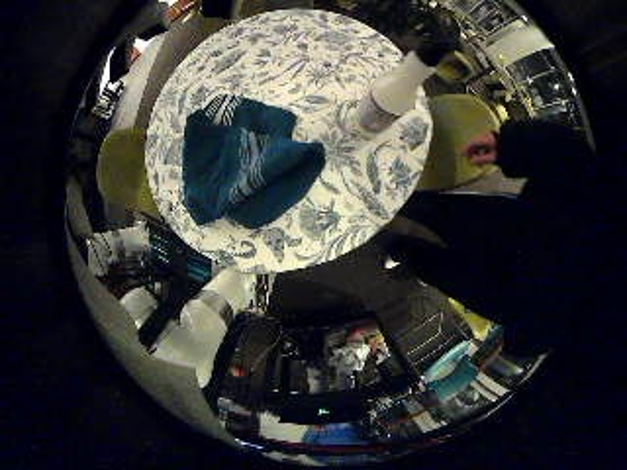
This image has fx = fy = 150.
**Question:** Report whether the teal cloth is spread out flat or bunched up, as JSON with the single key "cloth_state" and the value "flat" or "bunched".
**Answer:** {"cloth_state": "bunched"}

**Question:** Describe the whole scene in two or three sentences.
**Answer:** A wide fisheye view shows a round table with a blue-grey floral pattern on a pale background, holding a teal cloth with white stripes and a white bottle. Yellow-green chair-like shapes sit on either side of the table, and a person in dark clothing is at the right with a hand partly visible. The surrounding room is dim and cluttered.

**Question:** Depth to the folded teal cloth seen at (x=243, y=161), please. Report lengths in millimeters. A rough figure will do. Leave out the unit.
**Answer:** 260

**Question:** Taking depth into account, what's the distance between the round table seen at (x=324, y=220) and the surface at (x=240, y=89)? Report lengths in millimeters. A rough figure will do. Leave out the unit.
**Answer:** 403

**Question:** Work out how far the white spray bottle seen at (x=392, y=93) is from the camera's viewpoint. Report lengths in millimeters. A rough figure will do. Leave out the unit.
**Answer:** 191

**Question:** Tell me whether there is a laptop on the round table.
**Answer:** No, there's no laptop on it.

**Question:** How far does the camera sit from the round table seen at (x=324, y=220)? Report lengths in millimeters. A rough figure will do. Leave out the unit.
**Answer:** 321

